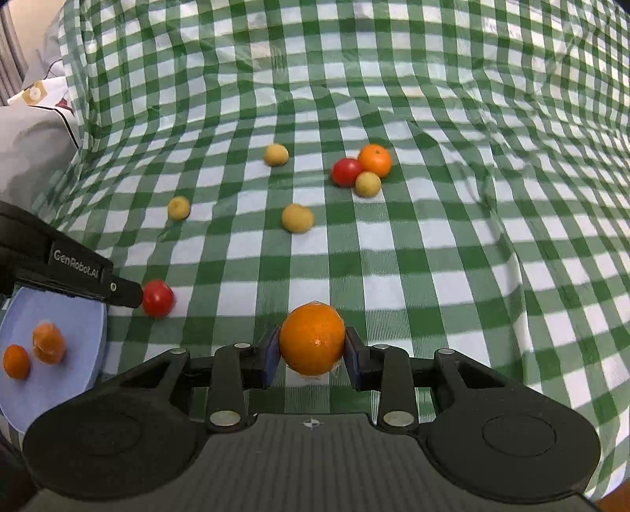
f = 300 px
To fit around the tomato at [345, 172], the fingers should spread 2.8cm.
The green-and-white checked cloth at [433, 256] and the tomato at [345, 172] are 12.2cm apart.
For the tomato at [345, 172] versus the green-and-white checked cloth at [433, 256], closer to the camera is the green-and-white checked cloth.
